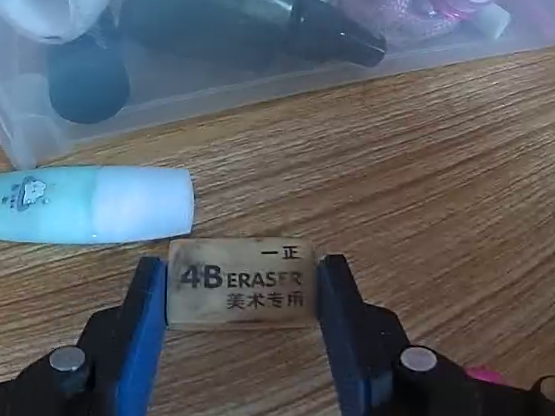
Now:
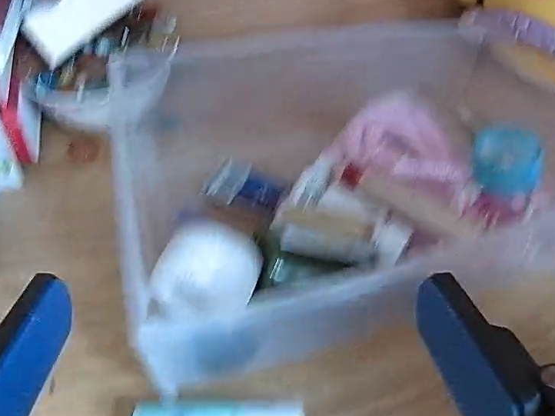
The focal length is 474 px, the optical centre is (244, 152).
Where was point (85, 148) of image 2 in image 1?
out of view
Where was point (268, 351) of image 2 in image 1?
[142, 79]
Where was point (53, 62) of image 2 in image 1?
out of view
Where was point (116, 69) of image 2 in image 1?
out of view
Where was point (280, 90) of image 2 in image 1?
out of view
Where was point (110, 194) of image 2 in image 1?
out of view
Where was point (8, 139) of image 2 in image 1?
out of view
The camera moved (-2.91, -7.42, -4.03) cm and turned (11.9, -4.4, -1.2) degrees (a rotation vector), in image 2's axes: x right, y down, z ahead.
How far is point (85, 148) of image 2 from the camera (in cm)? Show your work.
Same point in image 1: out of view, so can't triangulate
Depth by eye ≈ 30.3 cm
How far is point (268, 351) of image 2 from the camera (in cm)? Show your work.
Same point in image 1: (142, 79)
Lens distortion: too large to triangulate
Depth by eye ≈ 18.0 cm
